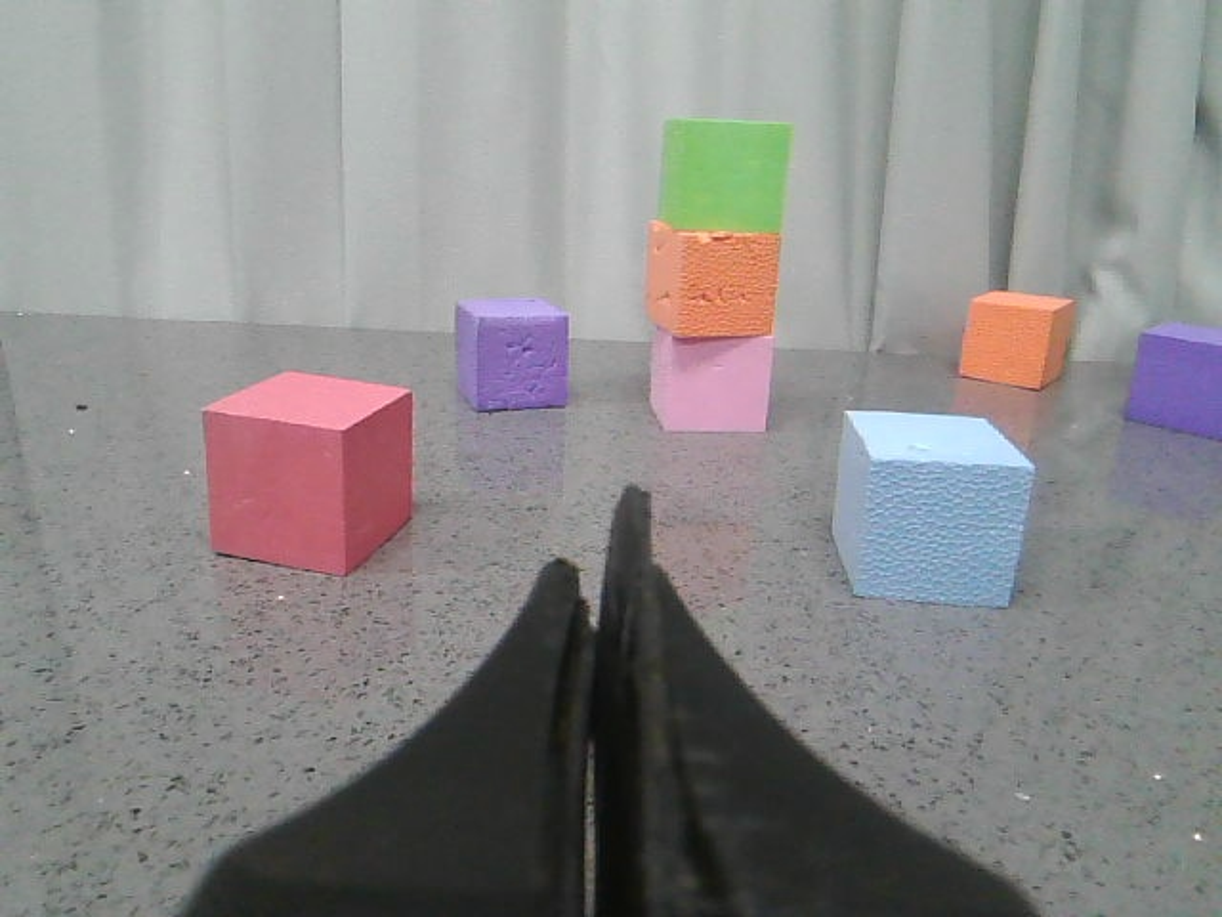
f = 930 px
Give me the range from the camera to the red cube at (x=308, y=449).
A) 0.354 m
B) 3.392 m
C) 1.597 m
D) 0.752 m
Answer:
A
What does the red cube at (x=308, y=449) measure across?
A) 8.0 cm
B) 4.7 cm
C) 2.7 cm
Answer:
A
